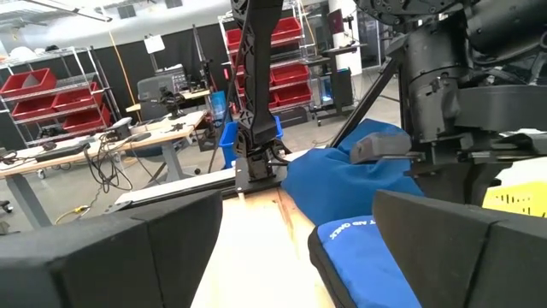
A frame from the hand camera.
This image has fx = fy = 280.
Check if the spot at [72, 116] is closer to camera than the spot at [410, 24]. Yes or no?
no
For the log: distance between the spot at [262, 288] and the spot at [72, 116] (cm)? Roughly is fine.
445
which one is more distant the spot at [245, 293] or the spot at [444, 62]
spot at [245, 293]
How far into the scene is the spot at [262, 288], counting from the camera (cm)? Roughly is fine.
37
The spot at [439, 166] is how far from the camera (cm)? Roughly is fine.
24
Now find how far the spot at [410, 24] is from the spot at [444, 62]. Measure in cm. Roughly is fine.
5
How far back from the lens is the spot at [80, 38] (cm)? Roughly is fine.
399
